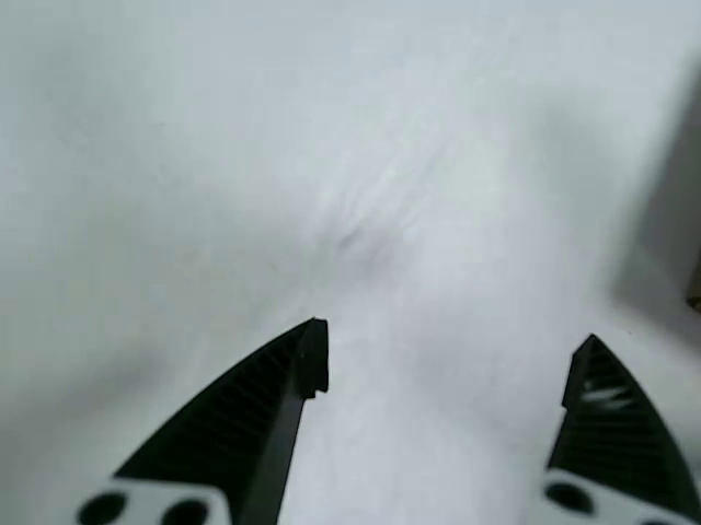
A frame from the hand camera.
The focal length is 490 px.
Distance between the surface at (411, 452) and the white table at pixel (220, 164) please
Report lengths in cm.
roughly 12.6 cm

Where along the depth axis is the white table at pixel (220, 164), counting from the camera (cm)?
Roughly 19.0 cm from the viewpoint.

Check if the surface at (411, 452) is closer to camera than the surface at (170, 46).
yes

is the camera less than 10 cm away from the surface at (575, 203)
no

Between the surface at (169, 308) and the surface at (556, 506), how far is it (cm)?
Roughly 13.5 cm in a straight line.

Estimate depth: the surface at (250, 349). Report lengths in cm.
That's 16.9 cm.

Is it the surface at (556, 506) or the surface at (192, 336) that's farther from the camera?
It's the surface at (192, 336).

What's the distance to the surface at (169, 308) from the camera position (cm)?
16.9 cm from the camera.

